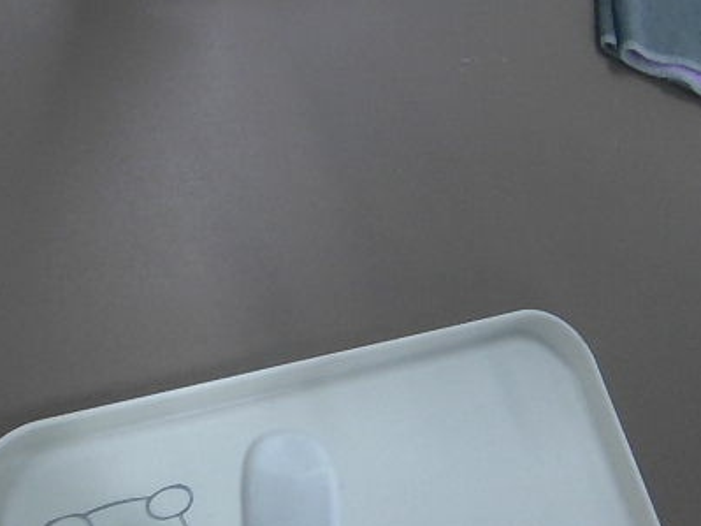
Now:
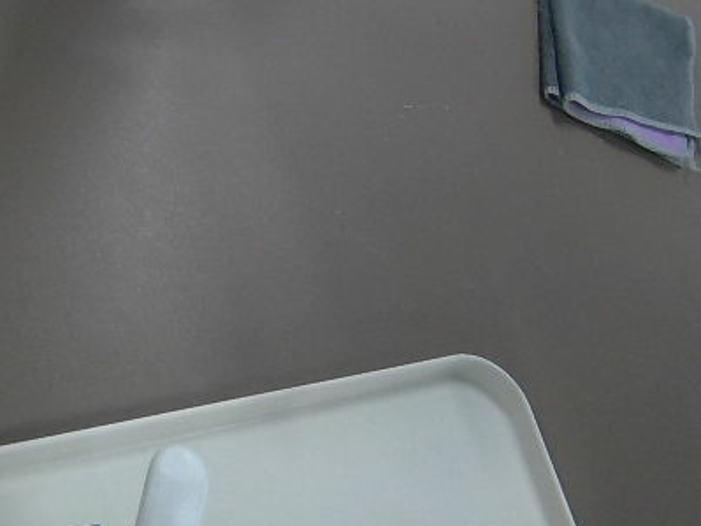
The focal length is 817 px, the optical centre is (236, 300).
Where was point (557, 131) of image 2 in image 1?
[614, 81]
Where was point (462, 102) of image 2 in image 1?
[520, 54]
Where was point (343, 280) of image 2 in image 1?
[408, 238]
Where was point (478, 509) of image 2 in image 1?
[547, 463]
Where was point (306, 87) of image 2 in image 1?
[364, 42]
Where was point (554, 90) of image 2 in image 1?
[611, 39]
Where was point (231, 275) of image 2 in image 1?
[298, 235]
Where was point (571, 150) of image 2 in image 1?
[630, 100]
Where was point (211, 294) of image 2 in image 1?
[280, 255]
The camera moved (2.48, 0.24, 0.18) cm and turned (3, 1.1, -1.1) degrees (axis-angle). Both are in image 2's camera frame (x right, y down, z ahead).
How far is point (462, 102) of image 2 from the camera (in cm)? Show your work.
Match in image 1: (520, 54)
Lens distortion: small
Corrected for the turn = (520, 54) rotated by (-3, -1.1, 1.1) degrees = (503, 107)
Parallax in x = 503 - 462 = 41 px
Pixels from centre = 503 - 236 = 267 px
Depth = (focal length × move right - pixels from centre × move ahead) / parallax = (817 × 2.48 - 267 × 0.18) / 41 = (2026.16 - 48.06) / 41 = 1978.1 / 41 = 48.2 cm
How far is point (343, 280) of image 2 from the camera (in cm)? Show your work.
Match in image 1: (408, 238)
Lens distortion: small
Corrected for the turn = (408, 238) rotated by (-3, -1.1, 1.1) degrees = (392, 284)
Parallax in x = 392 - 343 = 49 px
Pixels from centre = 392 - 236 = 156 px
Depth = (focal length × move right - pixels from centre × move ahead) / parallax = (817 × 2.48 - 156 × 0.18) / 49 = (2026.16 - 28.08) / 49 = 1998.08 / 49 = 40.8 cm
